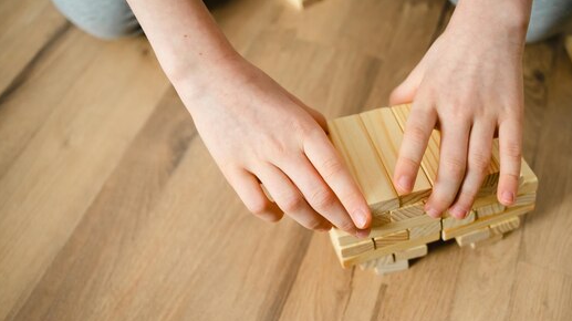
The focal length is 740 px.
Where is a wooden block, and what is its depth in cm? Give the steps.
Position in the image: (363, 163)
Edge pixels: (340, 117), (388, 209)
Apparent size = sqrt((388 - 340)^2 + (209 - 117)^2) = 104 px
True size: about 6.8 cm
Depth = focal length * true size / apparent size = 740 * 6.8 / 104 = 48.4 cm
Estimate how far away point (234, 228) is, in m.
0.586
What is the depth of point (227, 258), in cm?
57.1
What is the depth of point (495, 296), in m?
0.541
